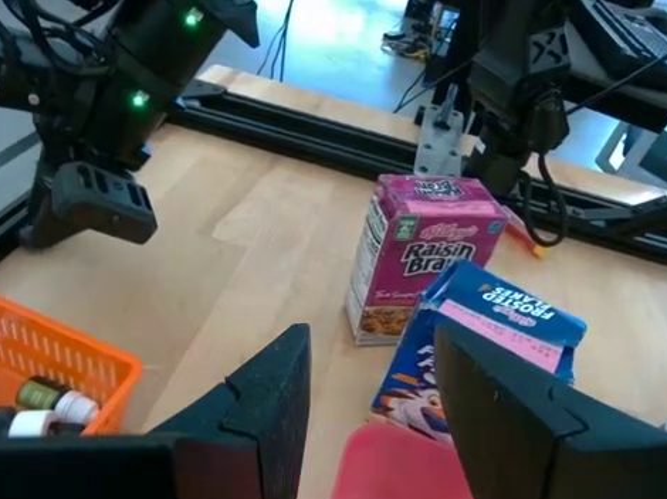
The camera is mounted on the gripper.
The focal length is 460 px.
Determine whether the cereal boxes at (416, 254) is positioned to the right of the gripper in the frame. Yes or no? yes
Should the arm shift up or down, in the image from its camera, to be aimed at the bin at (4, 346)? Reply in plain English. Camera frame says down.
Tell me how far into the scene the cereal boxes at (416, 254) sits, measured from the camera. Reply in plain English. About 27.8 cm.
What's the horizontal offset of the bin at (4, 346) from the tool tip in this view? Reply in plain English. Best guess: 19.4 cm left.
Tell me how much farther the gripper must advance to line up with the bin at (4, 346). Reply in plain English. 12.9 cm or so.
